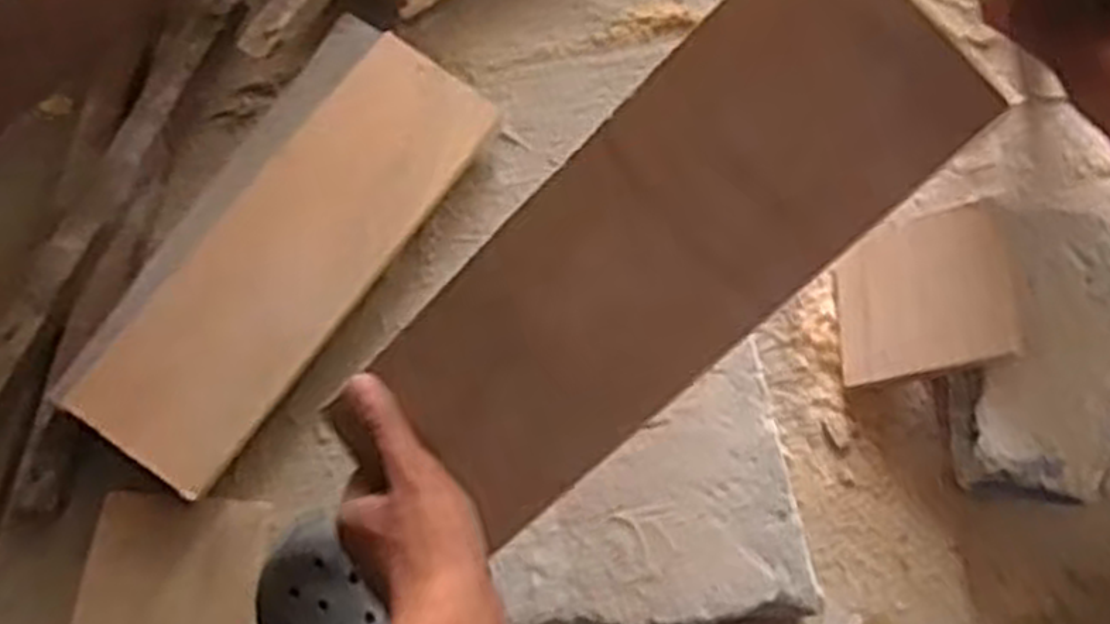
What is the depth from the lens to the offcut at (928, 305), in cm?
77.1
